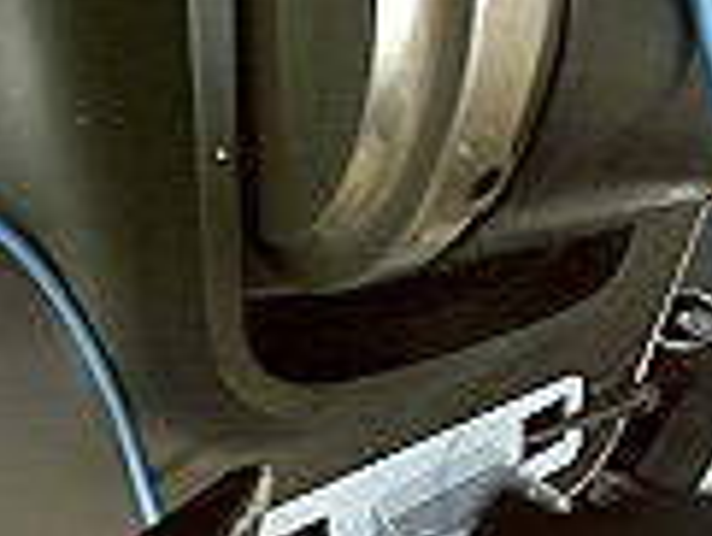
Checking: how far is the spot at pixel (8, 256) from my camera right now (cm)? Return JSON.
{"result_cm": 12.5}
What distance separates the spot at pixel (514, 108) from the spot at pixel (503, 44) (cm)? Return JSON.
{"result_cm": 1.1}
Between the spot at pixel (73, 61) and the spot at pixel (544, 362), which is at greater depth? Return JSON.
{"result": "spot at pixel (544, 362)"}
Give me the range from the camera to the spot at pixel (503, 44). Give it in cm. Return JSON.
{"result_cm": 8.4}
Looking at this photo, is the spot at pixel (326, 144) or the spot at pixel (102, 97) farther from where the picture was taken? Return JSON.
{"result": "spot at pixel (102, 97)"}
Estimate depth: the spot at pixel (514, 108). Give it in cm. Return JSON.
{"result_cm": 9.1}
